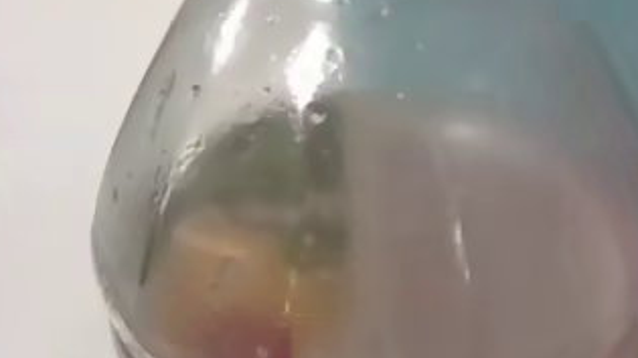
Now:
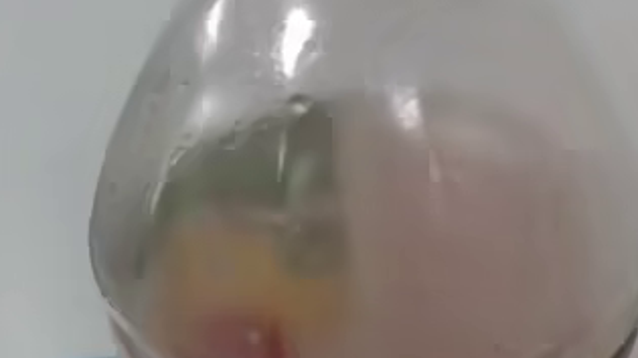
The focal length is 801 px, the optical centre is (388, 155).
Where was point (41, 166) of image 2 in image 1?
out of view
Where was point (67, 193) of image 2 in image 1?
out of view
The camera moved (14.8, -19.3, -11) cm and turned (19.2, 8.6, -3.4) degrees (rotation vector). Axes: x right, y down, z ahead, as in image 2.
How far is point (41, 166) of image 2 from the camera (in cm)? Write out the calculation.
Same point in image 1: out of view, so can't triangulate
Estimated depth ≈ 47.7 cm
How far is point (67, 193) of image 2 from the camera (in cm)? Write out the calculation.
Same point in image 1: out of view, so can't triangulate
Estimated depth ≈ 46.6 cm
